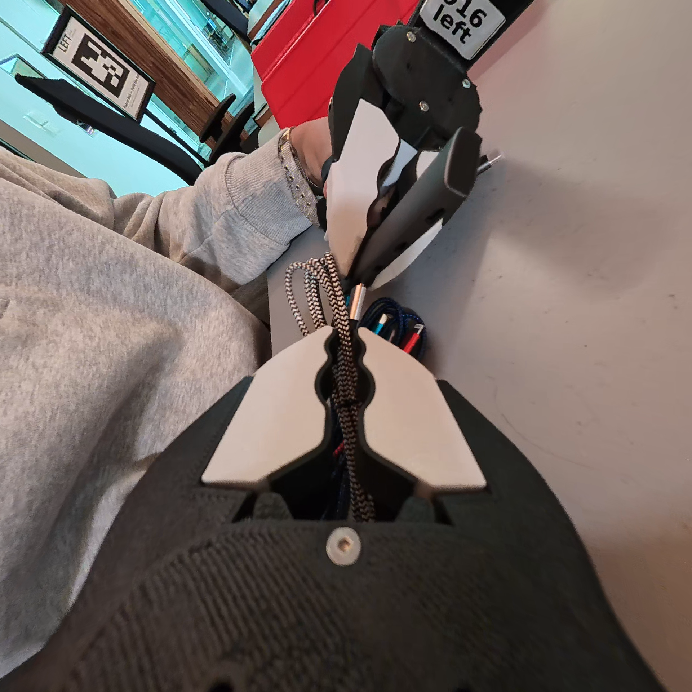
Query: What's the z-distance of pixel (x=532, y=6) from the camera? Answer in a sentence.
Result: I'd estimate 9.9 in.
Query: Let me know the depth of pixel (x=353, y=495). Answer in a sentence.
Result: The camera is 5.2 in from pixel (x=353, y=495).
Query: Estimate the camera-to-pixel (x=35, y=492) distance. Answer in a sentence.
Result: I'd say 5.9 in.
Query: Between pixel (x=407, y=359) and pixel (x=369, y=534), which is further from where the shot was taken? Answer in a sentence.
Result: Pixel (x=407, y=359) is the farther one.
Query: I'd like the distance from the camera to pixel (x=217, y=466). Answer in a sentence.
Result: Pixel (x=217, y=466) sits about 2.6 in away.
